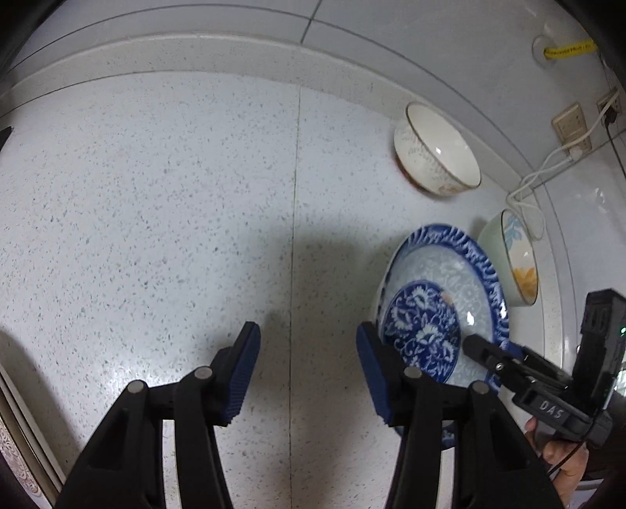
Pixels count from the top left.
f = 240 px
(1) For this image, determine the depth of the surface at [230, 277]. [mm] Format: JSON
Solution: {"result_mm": 142}
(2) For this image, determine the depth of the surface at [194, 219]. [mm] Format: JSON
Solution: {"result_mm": 143}
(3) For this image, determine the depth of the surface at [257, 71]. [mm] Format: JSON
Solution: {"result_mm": 194}
